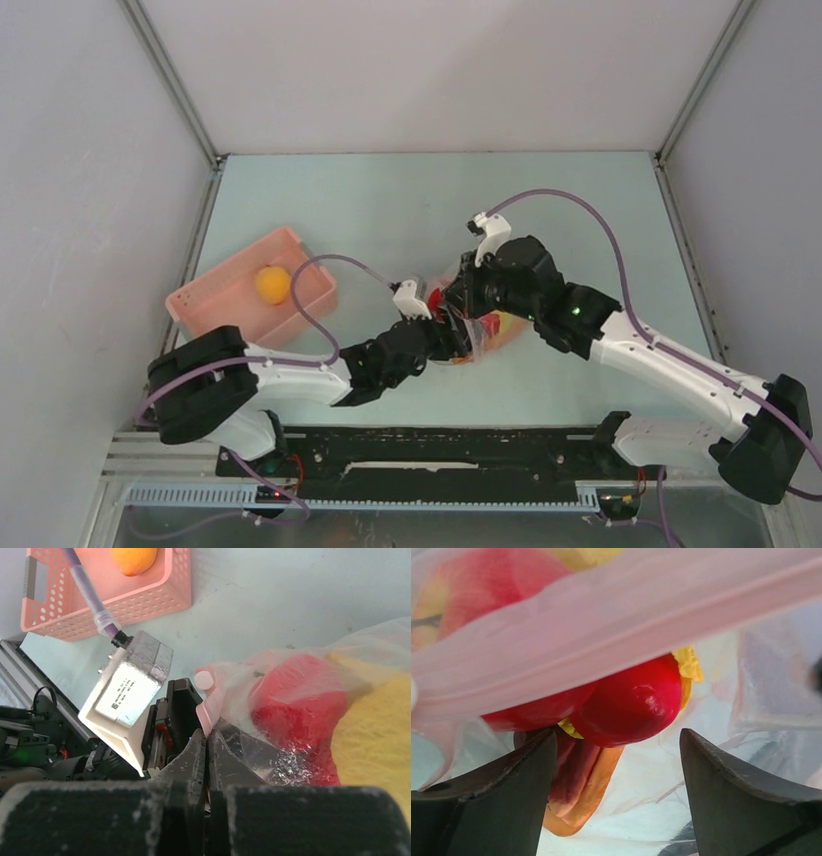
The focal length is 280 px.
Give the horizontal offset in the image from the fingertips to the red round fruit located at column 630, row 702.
Maybe 0.6 cm right.
